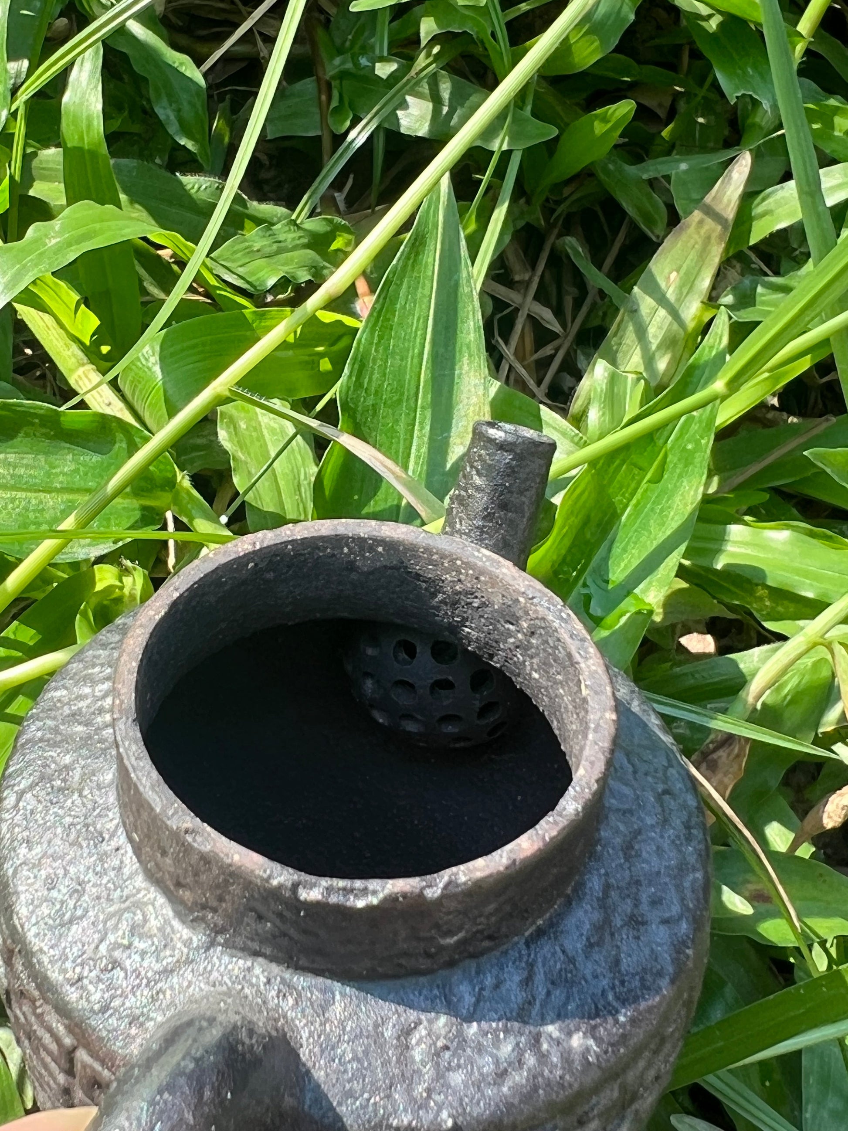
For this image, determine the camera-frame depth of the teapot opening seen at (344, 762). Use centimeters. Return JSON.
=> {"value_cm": 22.0}
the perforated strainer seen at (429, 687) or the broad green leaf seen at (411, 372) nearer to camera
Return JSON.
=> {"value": "perforated strainer"}
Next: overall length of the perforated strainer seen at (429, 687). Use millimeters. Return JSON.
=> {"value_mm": 22}
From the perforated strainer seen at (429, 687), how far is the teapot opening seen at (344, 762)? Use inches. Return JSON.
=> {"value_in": 1.1}
